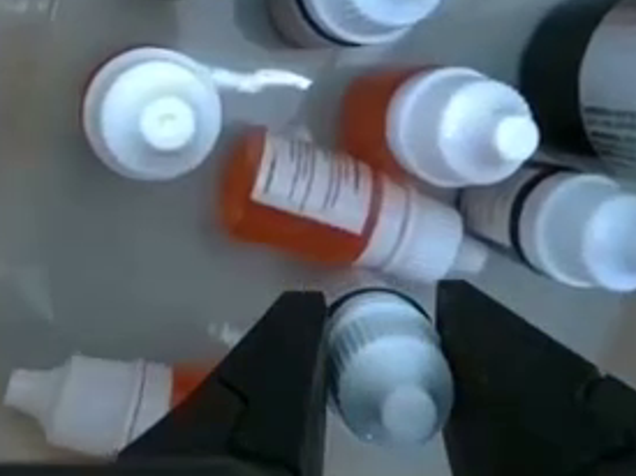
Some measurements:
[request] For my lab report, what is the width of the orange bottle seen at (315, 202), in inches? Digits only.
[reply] 0.7
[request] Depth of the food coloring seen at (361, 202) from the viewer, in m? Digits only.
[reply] 0.126
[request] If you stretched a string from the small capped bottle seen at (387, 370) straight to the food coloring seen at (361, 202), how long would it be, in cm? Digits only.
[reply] 4.5
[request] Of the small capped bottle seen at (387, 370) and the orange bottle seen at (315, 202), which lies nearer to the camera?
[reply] small capped bottle
